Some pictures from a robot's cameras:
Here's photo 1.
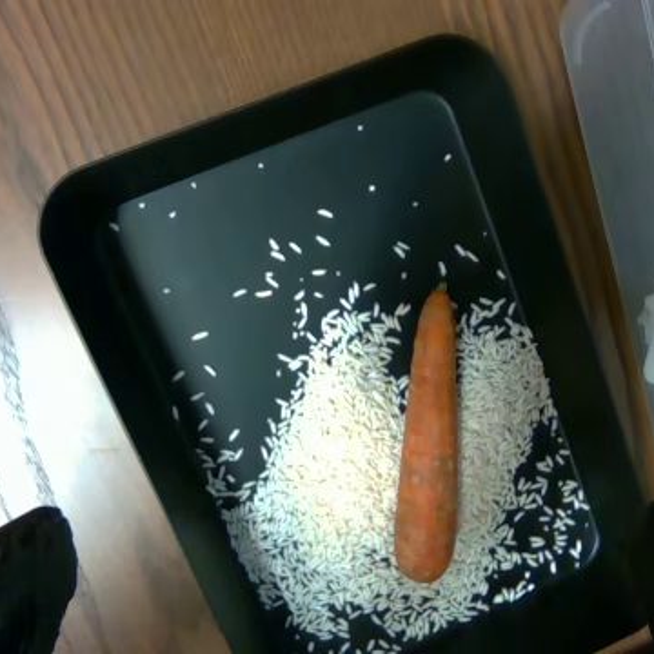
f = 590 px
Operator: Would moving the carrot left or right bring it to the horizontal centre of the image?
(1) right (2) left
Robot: (2)
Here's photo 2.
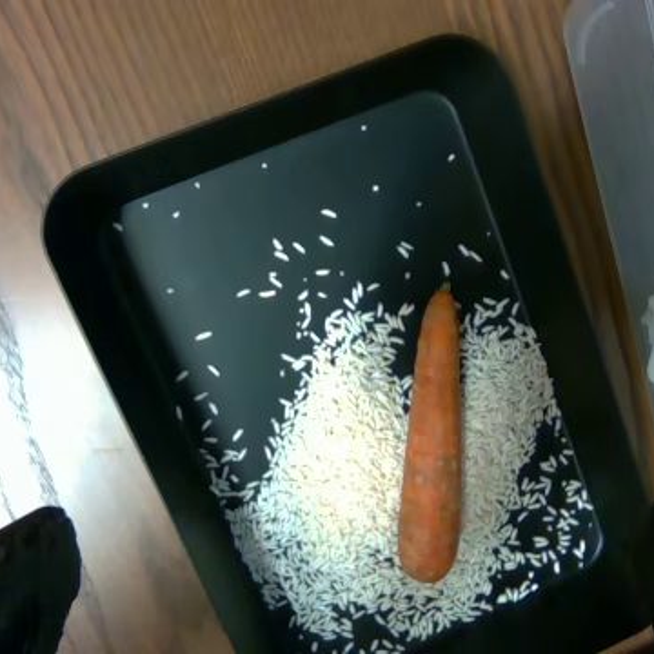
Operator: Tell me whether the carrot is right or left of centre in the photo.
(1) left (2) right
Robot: (2)
